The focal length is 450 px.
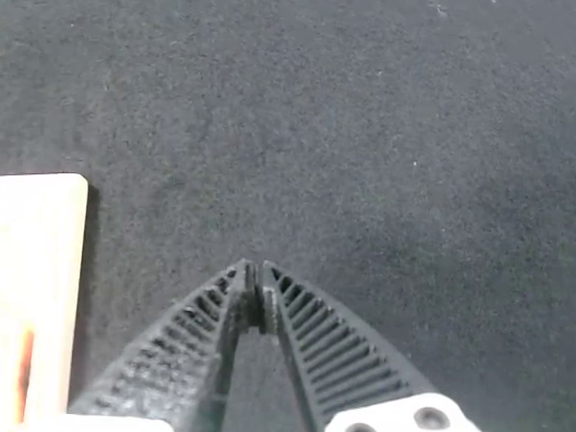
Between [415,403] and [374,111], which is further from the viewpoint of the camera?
[374,111]

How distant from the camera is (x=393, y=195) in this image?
19.0 cm

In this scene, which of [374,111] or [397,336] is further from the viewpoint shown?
[374,111]

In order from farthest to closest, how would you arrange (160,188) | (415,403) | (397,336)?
(160,188), (397,336), (415,403)

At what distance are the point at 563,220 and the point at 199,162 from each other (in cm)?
15.3

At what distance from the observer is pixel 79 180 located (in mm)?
196

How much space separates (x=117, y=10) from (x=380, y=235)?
169 mm

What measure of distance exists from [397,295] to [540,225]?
0.07 meters

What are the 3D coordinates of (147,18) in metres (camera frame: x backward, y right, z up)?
(-0.225, -0.069, 0.097)

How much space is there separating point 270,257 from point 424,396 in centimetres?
10.7

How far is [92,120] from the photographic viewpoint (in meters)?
0.21

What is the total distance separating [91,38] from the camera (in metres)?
0.22

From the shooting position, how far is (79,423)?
78 millimetres

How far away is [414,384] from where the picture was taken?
3.38 inches

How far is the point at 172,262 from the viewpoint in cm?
18.4

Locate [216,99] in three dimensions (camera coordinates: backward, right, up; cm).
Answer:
(-20.8, -3.2, 5.3)

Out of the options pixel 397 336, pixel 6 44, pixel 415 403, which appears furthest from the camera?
pixel 6 44

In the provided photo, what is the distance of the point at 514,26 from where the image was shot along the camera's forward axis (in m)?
0.22

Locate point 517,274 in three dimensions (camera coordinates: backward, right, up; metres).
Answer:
(-0.178, 0.090, -0.023)

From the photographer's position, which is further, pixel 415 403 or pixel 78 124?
pixel 78 124

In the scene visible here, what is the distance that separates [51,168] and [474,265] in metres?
0.18

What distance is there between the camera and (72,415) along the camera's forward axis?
3.17 inches

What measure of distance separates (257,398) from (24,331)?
0.09 meters
